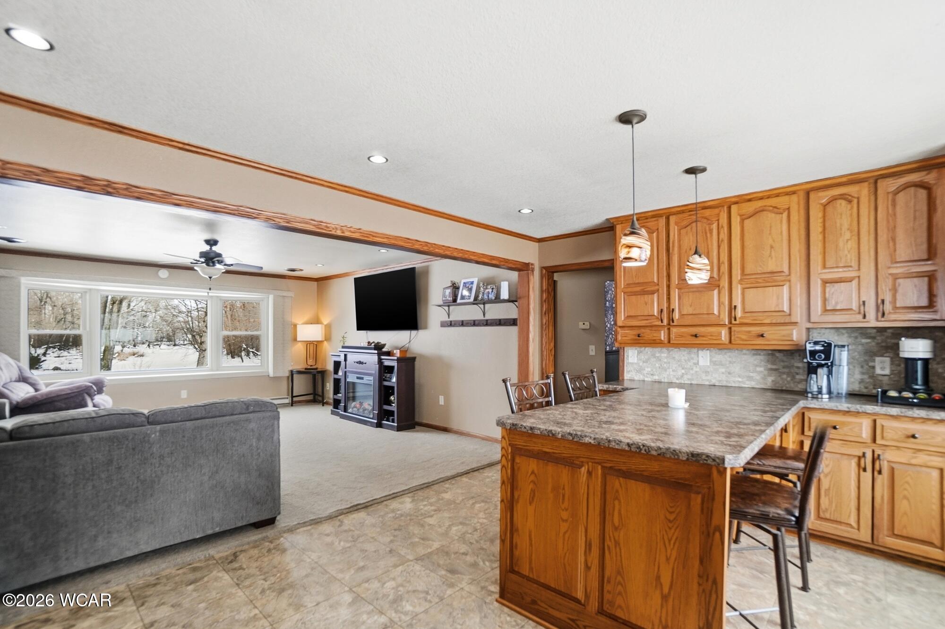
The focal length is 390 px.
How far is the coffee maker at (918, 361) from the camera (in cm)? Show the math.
Opposite edges: (916, 338), (916, 391)
True size ≈ 34.1 cm
Size in the image = 391 - 338 = 53 px
Depth = focal length × true size / size in the image = 390 × 34.1 / 53 = 250.9 cm
